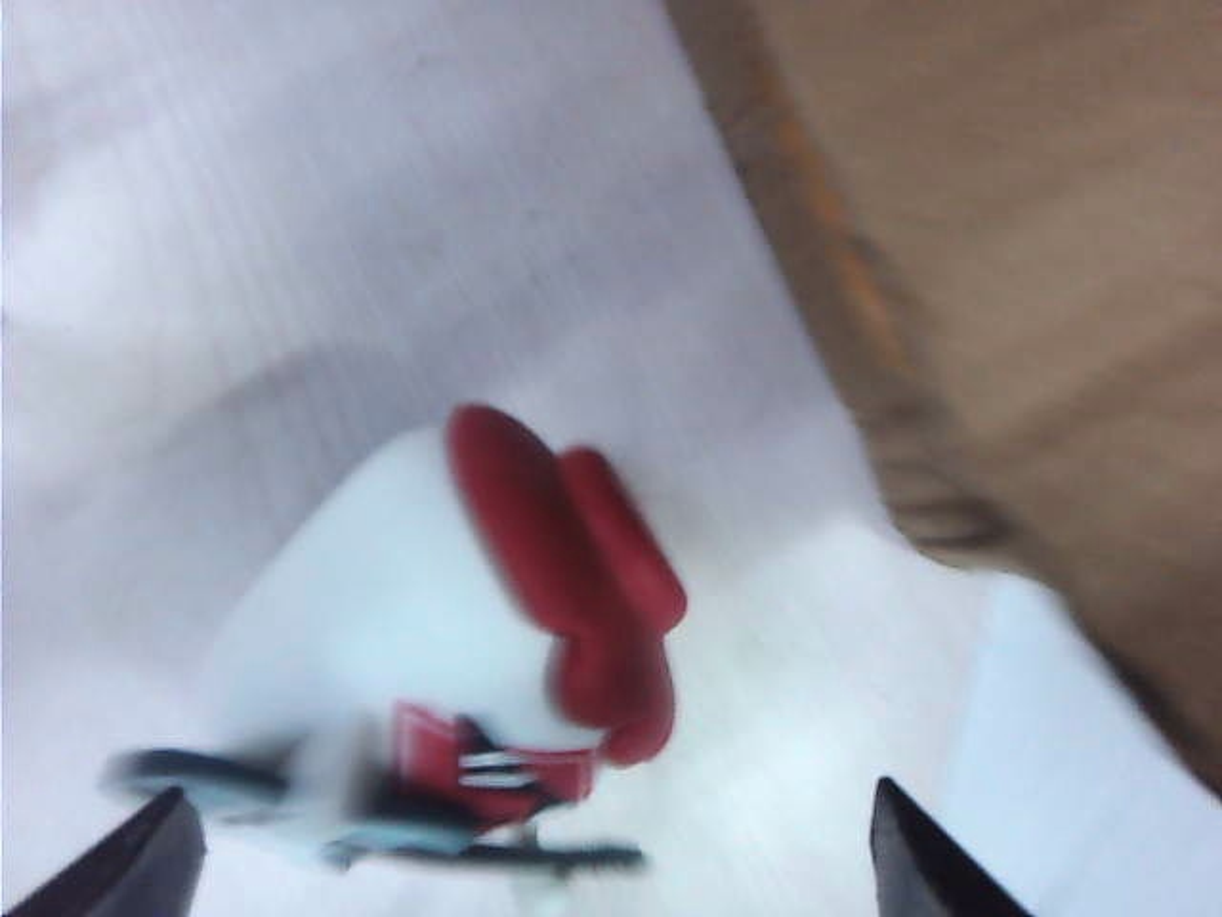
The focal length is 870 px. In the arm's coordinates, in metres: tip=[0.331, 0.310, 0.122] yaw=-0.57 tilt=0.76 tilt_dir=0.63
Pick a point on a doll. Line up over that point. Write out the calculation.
Doll: pixel (449, 650)
Spot straight below the gripper: (503, 754)
Error right in the picture ≈ -0.007 m
Error up in the picture ≈ 0.013 m
Picture right, in the arm's axes = (cos(yaw), sin(yaw)) = (cos(-0.57), sin(-0.57)) = (0.842, -0.540)
Picture up, in the arm's axes = (-sin(yaw), cos(yaw)) = (0.540, 0.842)
Move = error right × picture right + error up × picture up = -0.007 × (0.842, -0.540) + 0.013 × (0.540, 0.842) = (0.001, 0.015) m
Goal = tip + move = (0.331, 0.310) + (0.001, 0.015) = (0.332, 0.325) m
Length of the move = √(0.001² + 0.015²) = 0.015 m
Lined up before the move (within 0.02 m)? 0.015 < 0.02, so yes
